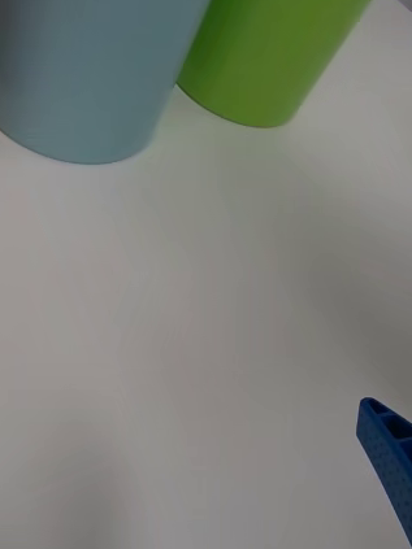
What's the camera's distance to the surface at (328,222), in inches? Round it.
Roughly 18 in.
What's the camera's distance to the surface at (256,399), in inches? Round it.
Roughly 13 in.
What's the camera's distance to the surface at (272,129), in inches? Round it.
Roughly 21 in.
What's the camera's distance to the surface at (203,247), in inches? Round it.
Roughly 15 in.
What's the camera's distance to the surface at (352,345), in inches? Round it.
Roughly 15 in.
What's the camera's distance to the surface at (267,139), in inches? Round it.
Roughly 20 in.
